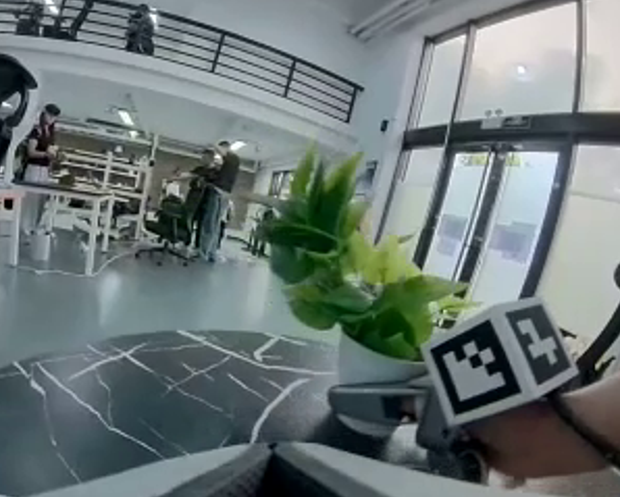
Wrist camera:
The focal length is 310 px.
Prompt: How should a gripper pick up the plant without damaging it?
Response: Grip it gently by the pot rather than the leaves, and keep it upright.

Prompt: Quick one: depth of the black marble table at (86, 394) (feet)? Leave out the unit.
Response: 0.7

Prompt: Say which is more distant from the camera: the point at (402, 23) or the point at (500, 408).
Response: point at (402, 23)

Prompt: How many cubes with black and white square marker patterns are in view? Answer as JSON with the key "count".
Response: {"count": 1}

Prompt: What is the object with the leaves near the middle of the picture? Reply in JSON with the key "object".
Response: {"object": "potted plant"}

